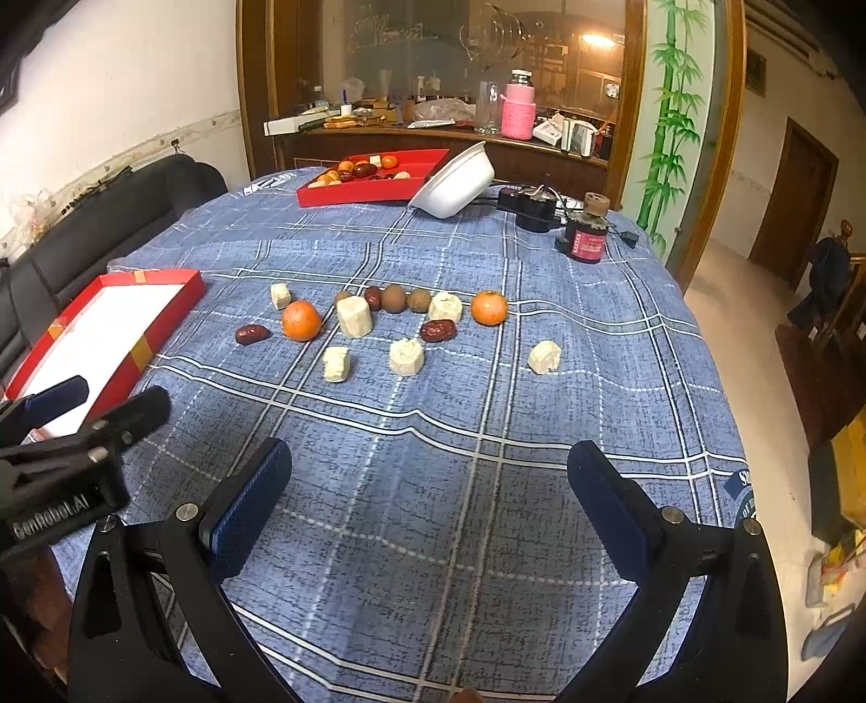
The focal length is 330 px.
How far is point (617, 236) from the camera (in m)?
0.447
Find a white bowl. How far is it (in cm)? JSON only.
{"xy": [467, 174], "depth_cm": 38.7}
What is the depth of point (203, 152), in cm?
111.5
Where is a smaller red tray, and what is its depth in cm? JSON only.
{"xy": [419, 162], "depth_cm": 63.1}
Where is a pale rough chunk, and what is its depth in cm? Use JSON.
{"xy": [335, 357], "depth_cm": 23.0}
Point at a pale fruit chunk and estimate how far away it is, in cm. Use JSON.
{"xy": [353, 311], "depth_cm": 26.5}
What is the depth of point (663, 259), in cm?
76.8
